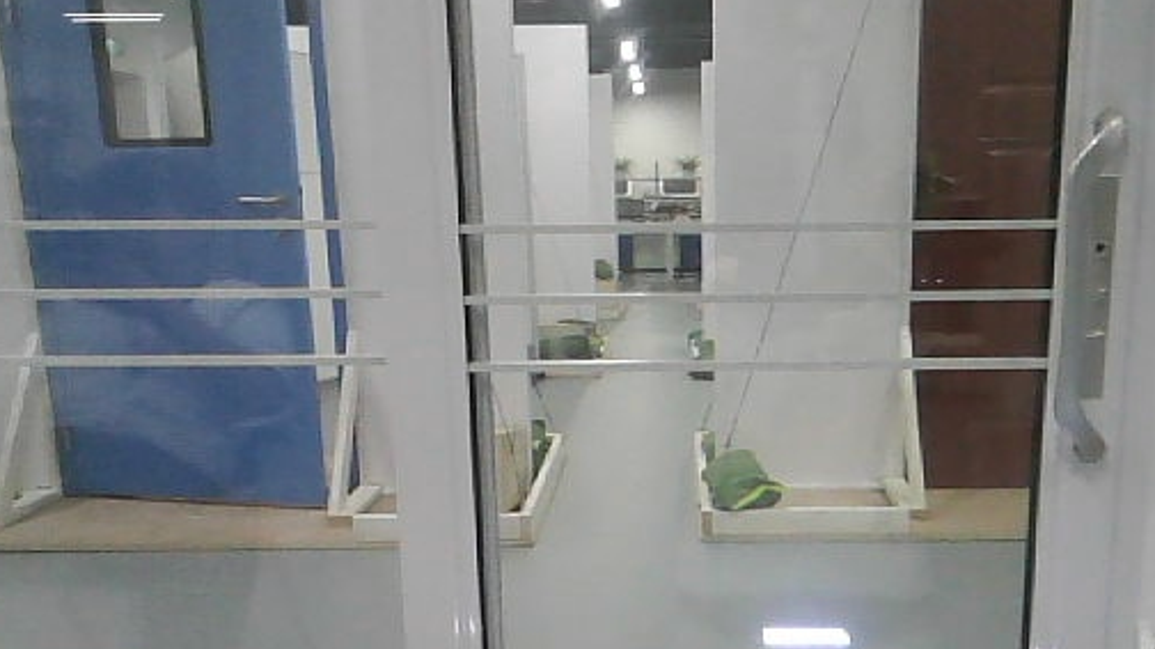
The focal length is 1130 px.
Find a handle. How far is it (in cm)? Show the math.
Pixel: (1091, 219)
Edge pixels: (1077, 457), (1100, 116)
Apparent span = sqrt((1100 - 1077)**2 + (457 - 116)**2) = 342 px
Physical span ~ 32.4 cm
Distance = focal length * physical span / apparent span = 1130 * 32.4 / 342 = 107.1 cm
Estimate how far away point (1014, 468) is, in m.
1.169
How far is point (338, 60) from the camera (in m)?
1.078
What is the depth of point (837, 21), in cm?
107.8
